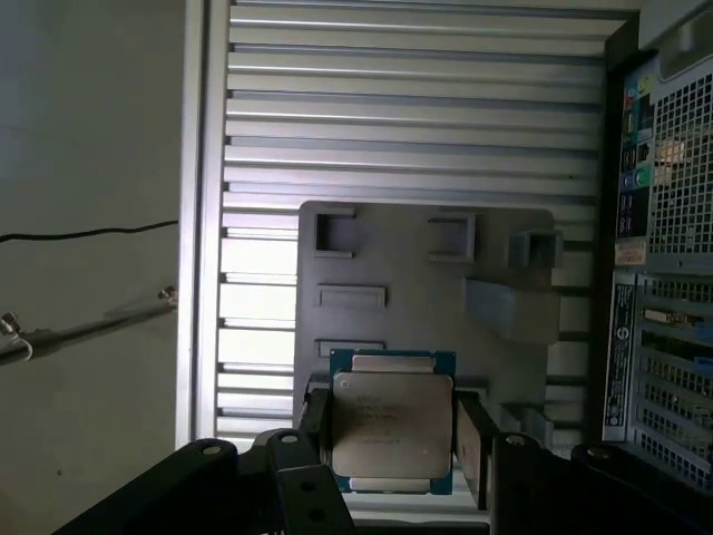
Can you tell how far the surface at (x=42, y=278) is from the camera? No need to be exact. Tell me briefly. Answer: The estimated depth of the surface at (x=42, y=278) from the camera is 122 cm.
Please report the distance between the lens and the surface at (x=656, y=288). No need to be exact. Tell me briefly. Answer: The distance between the lens and the surface at (x=656, y=288) is 34 cm.
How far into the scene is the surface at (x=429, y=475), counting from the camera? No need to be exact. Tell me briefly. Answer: The camera is separated from the surface at (x=429, y=475) by 16 cm.
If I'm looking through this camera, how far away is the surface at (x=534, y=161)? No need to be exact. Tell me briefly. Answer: The depth of the surface at (x=534, y=161) is 38 cm.
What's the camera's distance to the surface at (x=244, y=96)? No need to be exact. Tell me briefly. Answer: Looking through the camera, the surface at (x=244, y=96) is about 38 cm away.
